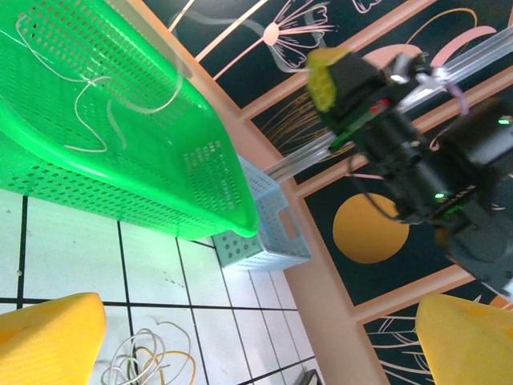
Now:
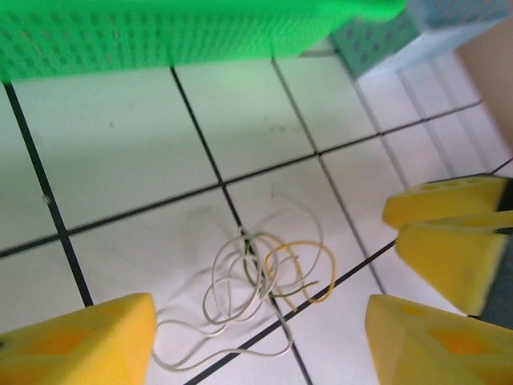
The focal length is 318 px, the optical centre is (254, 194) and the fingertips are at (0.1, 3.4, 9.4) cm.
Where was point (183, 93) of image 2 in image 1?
[120, 238]
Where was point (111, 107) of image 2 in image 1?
[76, 230]
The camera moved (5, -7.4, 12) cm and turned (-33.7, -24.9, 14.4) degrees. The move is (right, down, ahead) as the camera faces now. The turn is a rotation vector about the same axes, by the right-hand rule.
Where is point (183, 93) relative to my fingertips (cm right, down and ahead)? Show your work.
Match in image 1: (120, 238)
Lens distortion: small
With the camera's turn undone = (120, 238) rotated by (33.7, 24.9, -14.4) degrees = (254, 59)
Parallax in x = 254 - 183 = 71 px
Pixels from centre = 254 - 254 = 0 px
Depth = (focal length · move right - pixels from centre · move ahead) / parallax = (318 · 5 - 0 · 12) / 71 = (1590 - 0) / 71 = 1590 / 71 = 22.4 cm
Right of the camera = (x - centre x) · depth / focal length = (183 - 254) · 22.4 / 318 = -5.0 cm
Down from the camera = (y - centre y) · depth / focal length = (93 - 194) · 22.4 / 318 = -7.1 cm
From the fingertips = (right, down, depth) - fingertips = (-5.0, -7.1, 22.4) - (0.1, 3.4, 9.4) = (-5.1, -10.5, 13.0) cm
Is that point where the fingertips would close? no
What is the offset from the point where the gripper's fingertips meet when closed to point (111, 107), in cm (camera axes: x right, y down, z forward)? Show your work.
Match in image 1: (76, 230)
Lens distortion: small
With the camera's turn undone = (76, 230) rotated by (33.7, 24.9, -14.4) degrees = (215, 64)
Parallax in x = 215 - 111 = 104 px
Pixels from centre = 215 - 254 = -39 px
Depth = (focal length · move right - pixels from centre · move ahead) / parallax = (318 · 5 - (-39) · 12) / 104 = (1590 - (-468)) / 104 = 2058 / 104 = 19.8 cm
Right of the camera = (x - centre x) · depth / focal length = (111 - 254) · 19.8 / 318 = -8.9 cm
Down from the camera = (y - centre y) · depth / focal length = (107 - 194) · 19.8 / 318 = -5.4 cm
From the fingertips = (right, down, depth) - fingertips = (-8.9, -5.4, 19.8) - (0.1, 3.4, 9.4) = (-9.0, -8.8, 10.4) cm
Is that point where the fingertips would close? no
